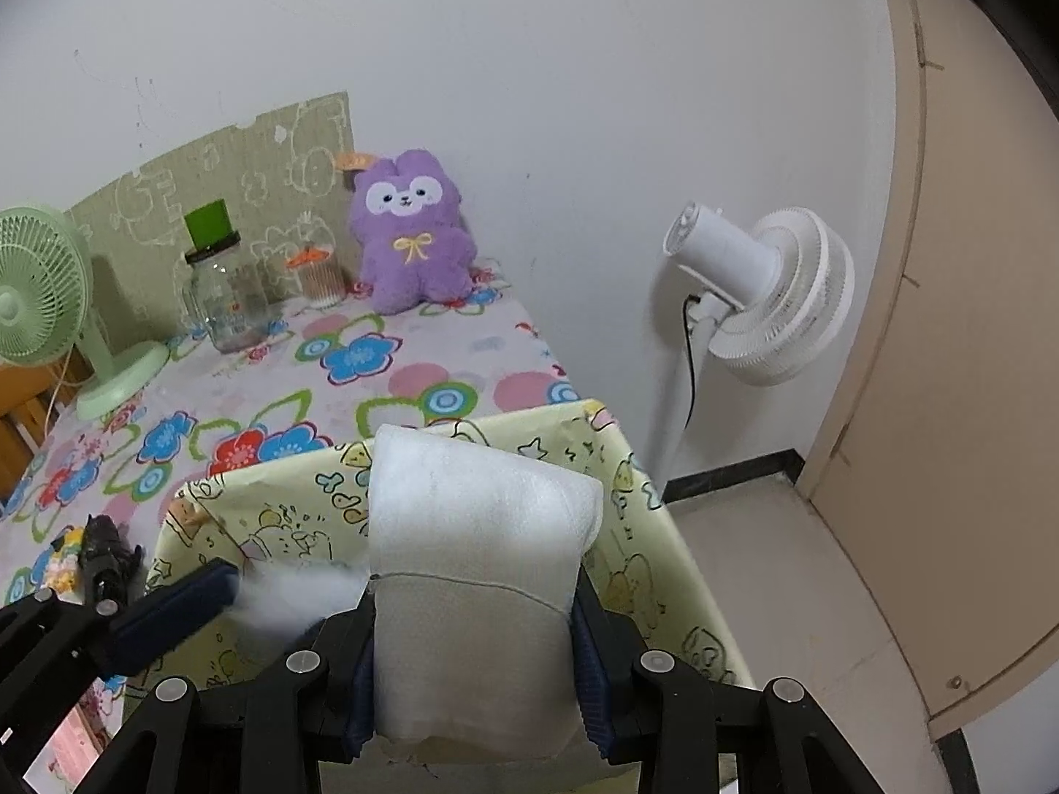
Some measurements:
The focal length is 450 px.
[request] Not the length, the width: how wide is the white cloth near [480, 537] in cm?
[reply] 4.4
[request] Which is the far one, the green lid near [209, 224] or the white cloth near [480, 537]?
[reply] green lid
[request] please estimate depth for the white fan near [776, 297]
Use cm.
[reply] 46.8
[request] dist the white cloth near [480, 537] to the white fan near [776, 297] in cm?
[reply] 58.6
